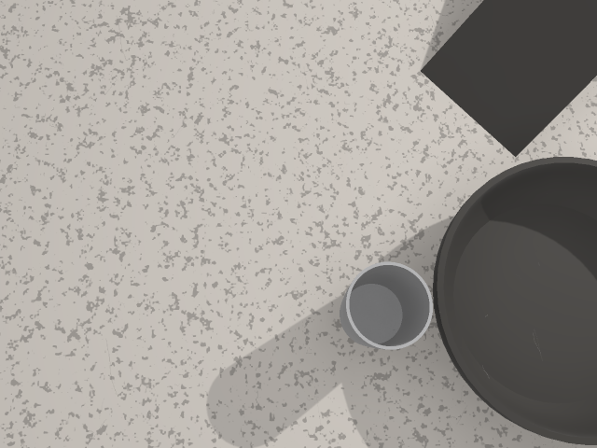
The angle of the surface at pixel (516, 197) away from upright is 43°.
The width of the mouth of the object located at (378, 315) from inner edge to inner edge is 38 mm.
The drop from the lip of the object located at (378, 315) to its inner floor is 49 mm.
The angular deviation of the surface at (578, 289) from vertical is 90°.
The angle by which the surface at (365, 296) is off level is 0°.
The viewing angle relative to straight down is 13°.
